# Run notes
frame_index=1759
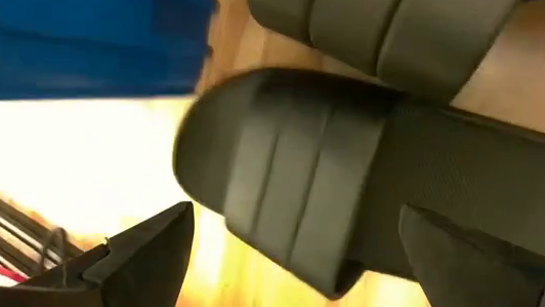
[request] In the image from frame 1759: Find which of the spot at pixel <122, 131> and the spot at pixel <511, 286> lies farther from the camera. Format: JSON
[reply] {"result": "spot at pixel <122, 131>"}
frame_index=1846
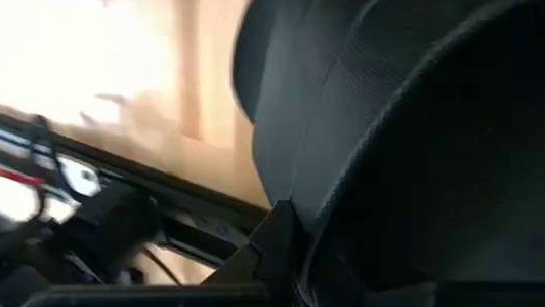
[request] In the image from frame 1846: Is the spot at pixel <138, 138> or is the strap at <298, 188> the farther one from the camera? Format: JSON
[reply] {"result": "spot at pixel <138, 138>"}
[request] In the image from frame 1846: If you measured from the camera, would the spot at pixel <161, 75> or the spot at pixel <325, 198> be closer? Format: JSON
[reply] {"result": "spot at pixel <325, 198>"}
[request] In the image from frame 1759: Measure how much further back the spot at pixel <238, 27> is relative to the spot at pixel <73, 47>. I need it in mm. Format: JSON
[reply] {"result_mm": 81}
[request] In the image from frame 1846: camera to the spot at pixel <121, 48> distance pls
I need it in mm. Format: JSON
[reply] {"result_mm": 253}
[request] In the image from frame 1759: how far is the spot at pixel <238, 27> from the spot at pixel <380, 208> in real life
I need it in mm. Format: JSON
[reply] {"result_mm": 163}
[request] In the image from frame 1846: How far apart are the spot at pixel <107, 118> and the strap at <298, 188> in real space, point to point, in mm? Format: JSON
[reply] {"result_mm": 257}
